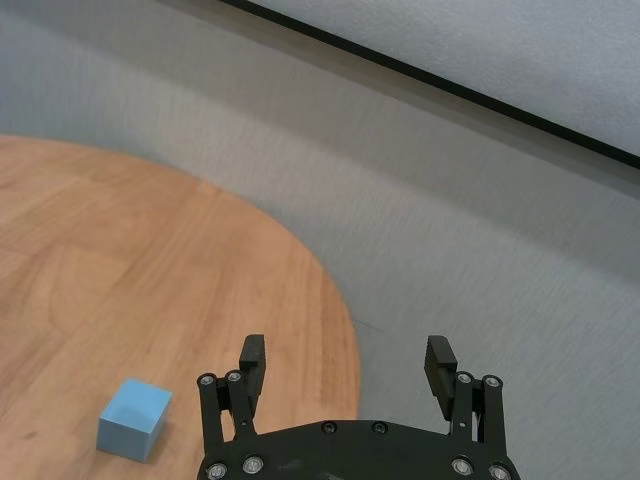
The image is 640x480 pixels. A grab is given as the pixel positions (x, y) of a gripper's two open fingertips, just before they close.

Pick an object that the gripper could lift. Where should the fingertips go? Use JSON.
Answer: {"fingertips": [[92, 415], [176, 440]]}

